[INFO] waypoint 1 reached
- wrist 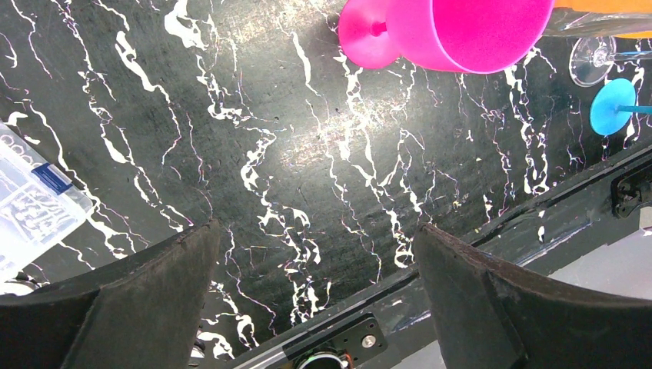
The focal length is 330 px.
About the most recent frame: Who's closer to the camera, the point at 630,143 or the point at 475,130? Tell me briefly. The point at 475,130 is closer.
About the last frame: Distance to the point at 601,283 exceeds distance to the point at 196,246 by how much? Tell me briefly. It's 436mm deeper.
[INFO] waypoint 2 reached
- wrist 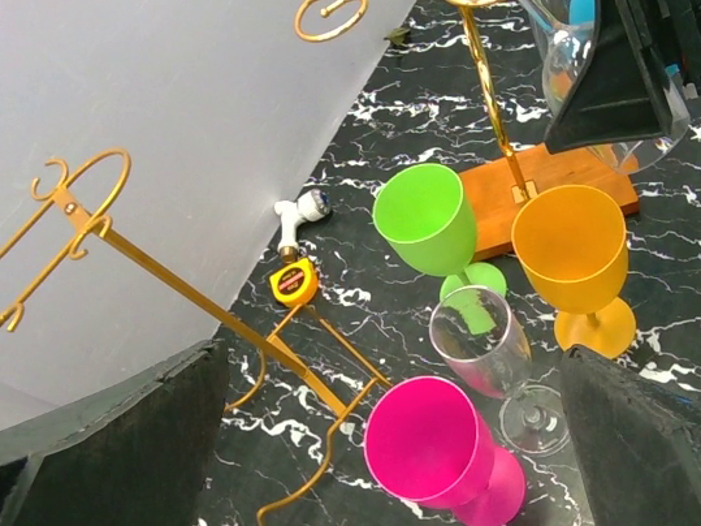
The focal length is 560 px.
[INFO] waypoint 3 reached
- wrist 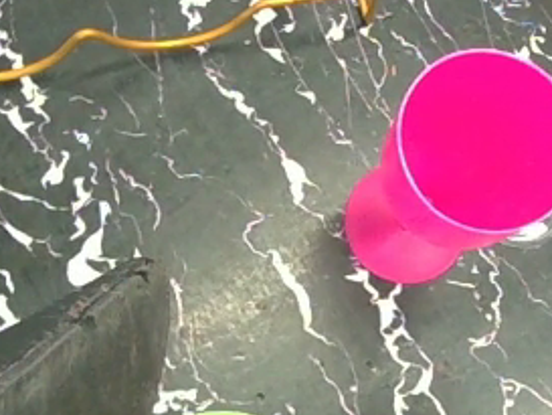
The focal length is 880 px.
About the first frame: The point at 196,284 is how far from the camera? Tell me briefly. Approximately 125mm.
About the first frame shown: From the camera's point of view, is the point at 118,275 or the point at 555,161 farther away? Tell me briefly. That would be the point at 555,161.
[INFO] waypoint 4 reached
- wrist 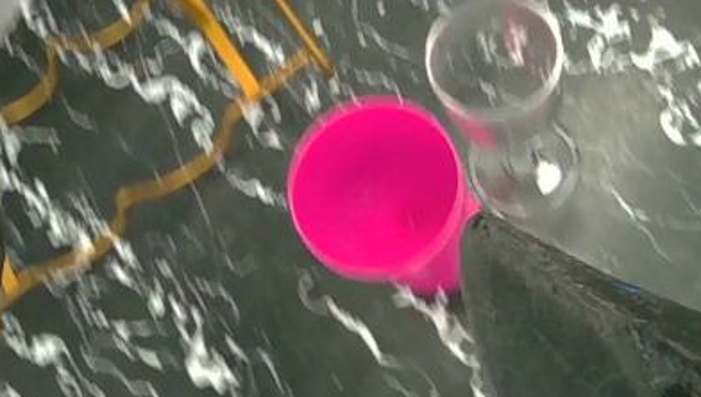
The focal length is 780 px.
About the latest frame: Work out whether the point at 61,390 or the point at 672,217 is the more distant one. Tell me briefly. It would be the point at 61,390.
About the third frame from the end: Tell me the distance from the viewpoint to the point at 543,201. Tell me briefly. About 427mm.
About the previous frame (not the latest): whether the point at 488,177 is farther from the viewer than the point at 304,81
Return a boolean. False
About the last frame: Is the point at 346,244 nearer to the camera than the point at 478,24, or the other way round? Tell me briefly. I'd say the point at 478,24.
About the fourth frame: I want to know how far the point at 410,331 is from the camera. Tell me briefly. Roughly 520mm from the viewpoint.
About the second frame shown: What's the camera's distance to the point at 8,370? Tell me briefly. It's roughly 580mm from the lens.
